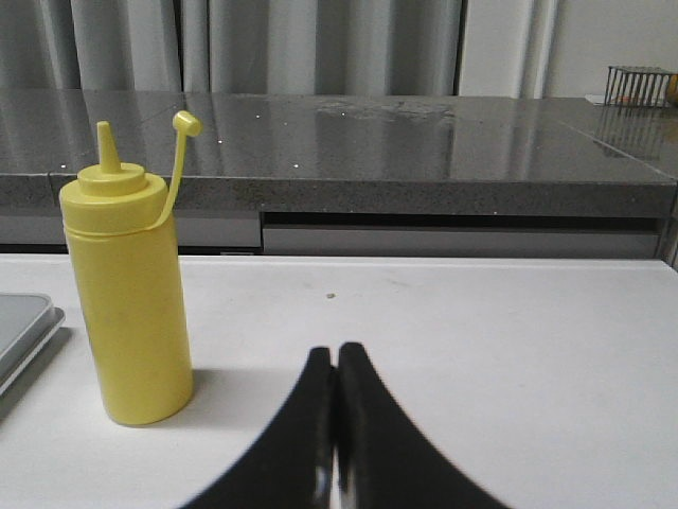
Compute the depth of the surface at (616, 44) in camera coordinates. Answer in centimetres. 113.4 cm
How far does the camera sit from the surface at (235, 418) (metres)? 0.371 m
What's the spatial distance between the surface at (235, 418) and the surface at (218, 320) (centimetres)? 13.4 cm
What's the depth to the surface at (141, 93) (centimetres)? 110.2 cm
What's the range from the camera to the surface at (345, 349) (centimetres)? 10.8 cm
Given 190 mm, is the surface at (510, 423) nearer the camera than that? No
